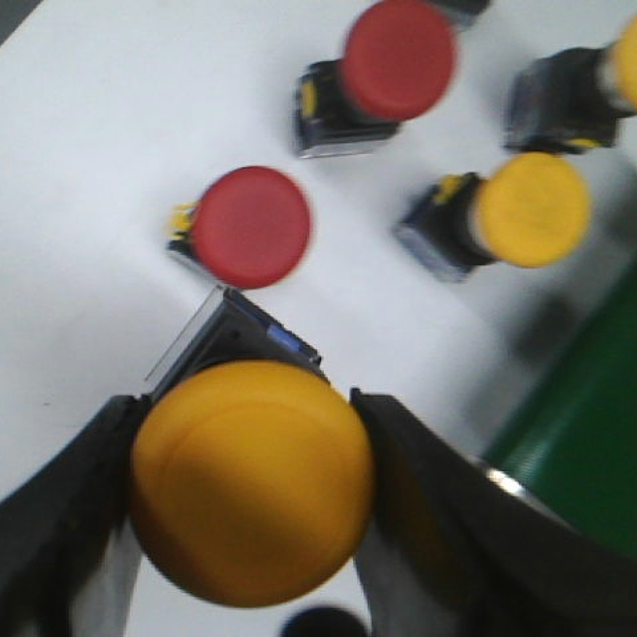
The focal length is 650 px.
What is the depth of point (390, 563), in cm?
9.8
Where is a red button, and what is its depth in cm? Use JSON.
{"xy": [250, 232], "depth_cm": 19.6}
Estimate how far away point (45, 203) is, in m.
0.261
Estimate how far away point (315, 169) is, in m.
0.277
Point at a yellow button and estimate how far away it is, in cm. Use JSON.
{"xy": [252, 458], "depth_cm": 9.8}
